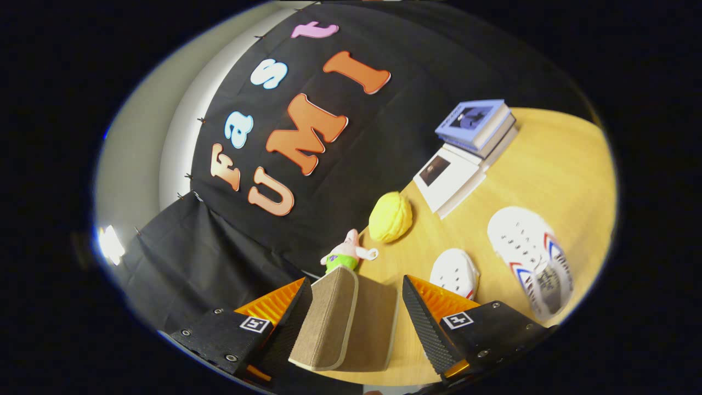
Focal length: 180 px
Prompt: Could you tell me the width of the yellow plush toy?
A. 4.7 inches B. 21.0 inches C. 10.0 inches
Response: A.

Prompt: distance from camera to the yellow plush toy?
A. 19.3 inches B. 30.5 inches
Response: A.

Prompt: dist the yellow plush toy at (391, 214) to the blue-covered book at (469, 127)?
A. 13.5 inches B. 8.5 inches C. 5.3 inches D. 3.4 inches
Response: A.

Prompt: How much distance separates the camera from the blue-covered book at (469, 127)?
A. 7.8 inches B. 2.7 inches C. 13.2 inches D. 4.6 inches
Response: C.

